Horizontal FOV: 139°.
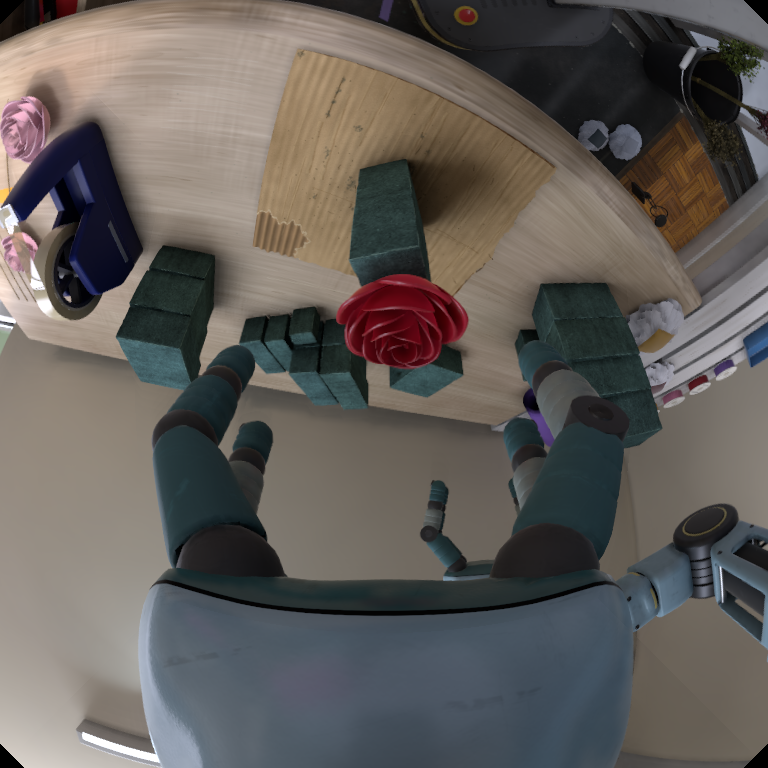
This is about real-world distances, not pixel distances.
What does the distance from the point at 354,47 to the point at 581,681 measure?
0.994 ft

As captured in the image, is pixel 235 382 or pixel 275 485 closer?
pixel 235 382

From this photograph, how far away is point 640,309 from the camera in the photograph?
14.87 inches

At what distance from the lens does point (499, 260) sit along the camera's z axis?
0.334 m

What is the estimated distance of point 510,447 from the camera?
0.124 meters

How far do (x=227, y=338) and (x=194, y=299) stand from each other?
0.191 metres

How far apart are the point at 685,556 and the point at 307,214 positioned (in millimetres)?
542

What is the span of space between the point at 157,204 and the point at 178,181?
0.043 meters

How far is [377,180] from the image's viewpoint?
0.215m

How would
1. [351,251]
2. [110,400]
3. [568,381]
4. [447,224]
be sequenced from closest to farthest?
[568,381] < [351,251] < [447,224] < [110,400]

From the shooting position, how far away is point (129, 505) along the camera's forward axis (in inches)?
17.80

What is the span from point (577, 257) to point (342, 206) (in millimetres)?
279

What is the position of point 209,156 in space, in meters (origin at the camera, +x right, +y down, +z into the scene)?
(-0.159, -0.207, 0.206)

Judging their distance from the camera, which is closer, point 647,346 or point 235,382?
point 235,382

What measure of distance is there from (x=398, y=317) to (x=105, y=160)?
0.331 metres

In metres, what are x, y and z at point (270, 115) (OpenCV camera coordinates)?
(-0.093, -0.220, 0.182)

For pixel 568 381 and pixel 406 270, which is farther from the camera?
pixel 406 270

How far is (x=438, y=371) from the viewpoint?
477mm

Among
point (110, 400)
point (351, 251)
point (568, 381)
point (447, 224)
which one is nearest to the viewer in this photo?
point (568, 381)

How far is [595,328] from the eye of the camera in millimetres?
319

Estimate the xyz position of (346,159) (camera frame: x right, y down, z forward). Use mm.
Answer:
(-32, -194, 226)

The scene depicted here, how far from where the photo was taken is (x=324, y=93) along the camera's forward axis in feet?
0.553

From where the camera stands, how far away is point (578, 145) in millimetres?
194
